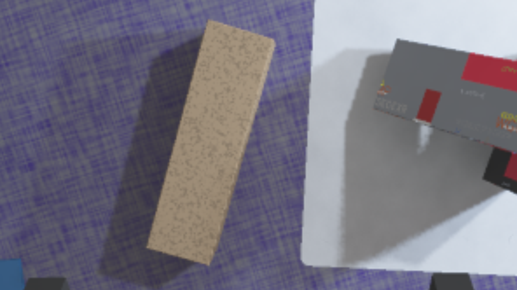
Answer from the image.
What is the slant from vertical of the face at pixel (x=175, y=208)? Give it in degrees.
~90°
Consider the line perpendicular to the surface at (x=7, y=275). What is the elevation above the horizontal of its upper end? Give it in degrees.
~90°
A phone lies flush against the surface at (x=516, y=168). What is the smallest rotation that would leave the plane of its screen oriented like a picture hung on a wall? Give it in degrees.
~0°
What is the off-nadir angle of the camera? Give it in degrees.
~6°
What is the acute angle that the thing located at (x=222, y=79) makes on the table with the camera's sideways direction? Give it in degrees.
~74°
